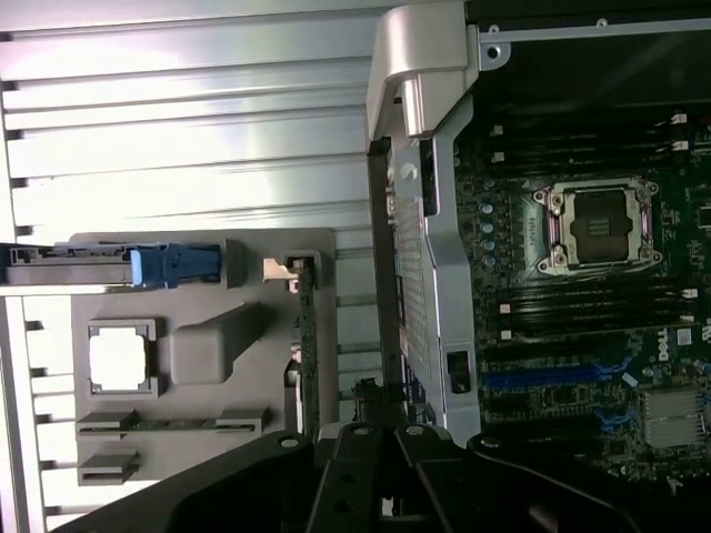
> Can you tell how far the spot at pixel x=660, y=363 is from the camera? Tell me briefly.
0.354 meters.
> If you measured from the camera, how much farther would the spot at pixel x=679, y=265 be than the spot at pixel x=412, y=297? Tell me briefly.
I'd say 0.081 meters.
> How far is the gpu seen at x=309, y=354 from the spot at pixel x=352, y=518? Tell me briefly.
Roughly 0.237 meters in a straight line.
> Which of these is closer to the viewer: the spot at pixel x=262, y=211 or the gpu seen at x=309, y=354? Tell me briefly.
Going with the gpu seen at x=309, y=354.
